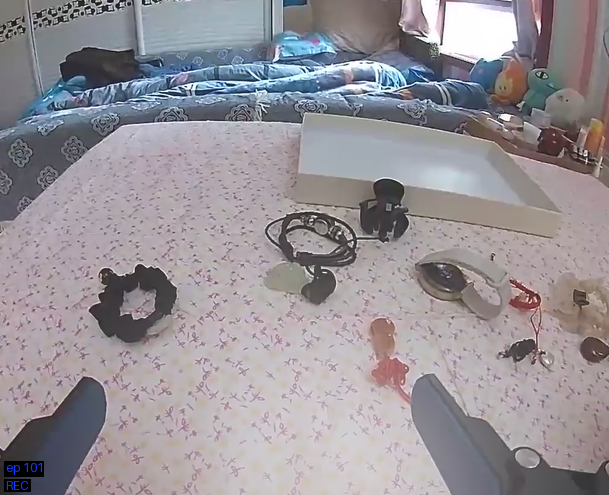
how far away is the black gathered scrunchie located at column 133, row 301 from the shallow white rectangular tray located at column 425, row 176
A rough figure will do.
roughly 38 cm
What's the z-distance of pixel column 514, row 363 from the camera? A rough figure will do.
roughly 23 cm
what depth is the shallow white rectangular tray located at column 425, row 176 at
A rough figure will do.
roughly 47 cm
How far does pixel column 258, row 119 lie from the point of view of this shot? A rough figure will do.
roughly 86 cm
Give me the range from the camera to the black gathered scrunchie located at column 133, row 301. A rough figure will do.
roughly 25 cm
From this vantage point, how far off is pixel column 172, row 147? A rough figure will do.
roughly 51 cm
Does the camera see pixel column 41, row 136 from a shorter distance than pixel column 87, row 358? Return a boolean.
false
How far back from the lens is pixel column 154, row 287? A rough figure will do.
roughly 26 cm
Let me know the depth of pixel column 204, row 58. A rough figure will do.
roughly 222 cm
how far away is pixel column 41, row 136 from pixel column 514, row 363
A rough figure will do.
roughly 106 cm
